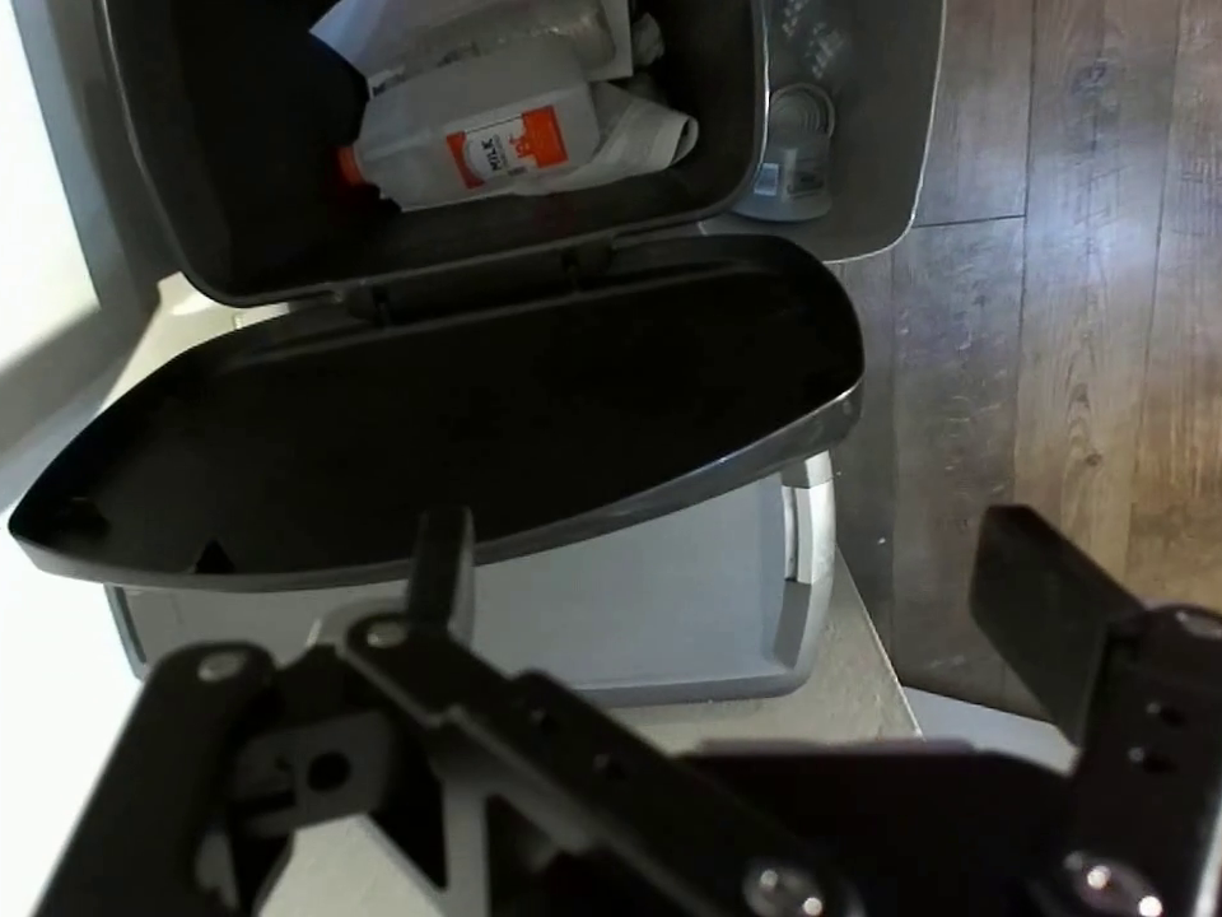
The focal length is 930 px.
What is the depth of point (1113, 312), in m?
1.18
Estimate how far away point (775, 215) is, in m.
1.01
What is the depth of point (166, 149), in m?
0.63
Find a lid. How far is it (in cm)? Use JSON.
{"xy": [577, 409], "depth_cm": 47.0}
